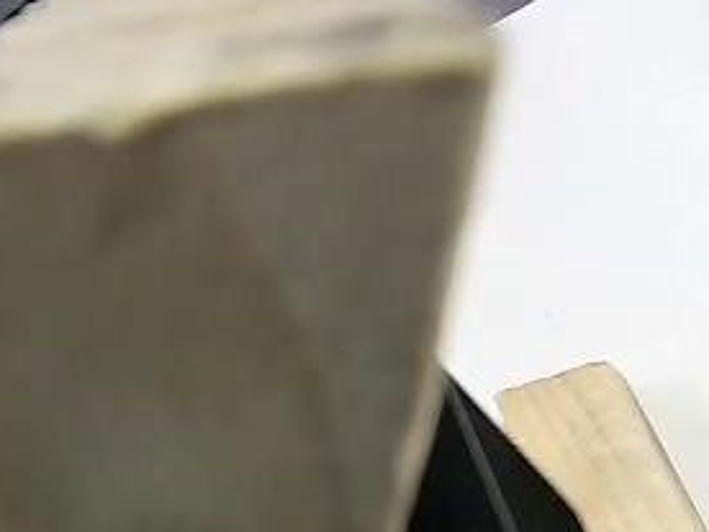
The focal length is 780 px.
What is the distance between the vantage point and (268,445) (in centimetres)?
5.4

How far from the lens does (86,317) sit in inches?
1.82

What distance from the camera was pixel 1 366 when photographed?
0.046 meters

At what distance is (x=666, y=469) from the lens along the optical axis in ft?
0.748

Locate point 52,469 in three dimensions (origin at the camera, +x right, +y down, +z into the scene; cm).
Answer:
(-2.0, 1.4, 5.1)

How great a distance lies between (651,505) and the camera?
0.727 feet

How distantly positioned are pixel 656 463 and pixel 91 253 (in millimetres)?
213

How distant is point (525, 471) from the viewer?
7.3cm

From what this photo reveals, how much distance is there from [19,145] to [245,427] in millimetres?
24

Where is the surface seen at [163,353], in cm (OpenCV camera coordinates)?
(-1.2, 0.6, 4.9)

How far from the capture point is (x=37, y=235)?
0.043 m

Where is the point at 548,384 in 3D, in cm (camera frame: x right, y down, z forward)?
(5.8, 3.6, 25.5)

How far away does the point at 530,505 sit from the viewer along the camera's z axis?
70mm

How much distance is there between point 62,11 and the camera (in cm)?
5.9

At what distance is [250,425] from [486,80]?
0.087 ft
